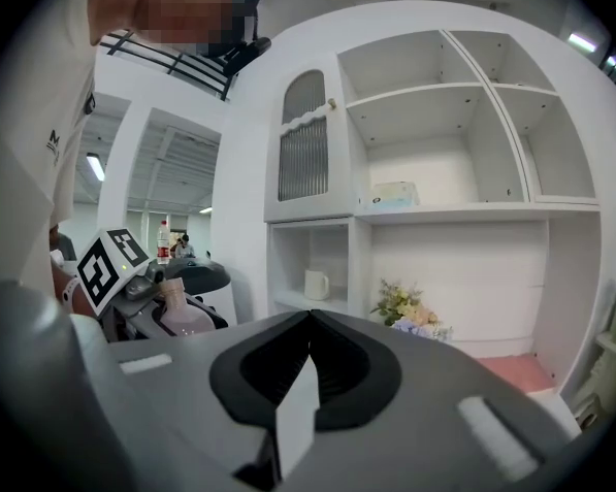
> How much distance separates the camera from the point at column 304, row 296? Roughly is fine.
52 centimeters.
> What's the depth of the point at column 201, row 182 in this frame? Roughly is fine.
290 centimeters.
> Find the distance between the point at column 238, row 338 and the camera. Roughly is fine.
7 centimeters.
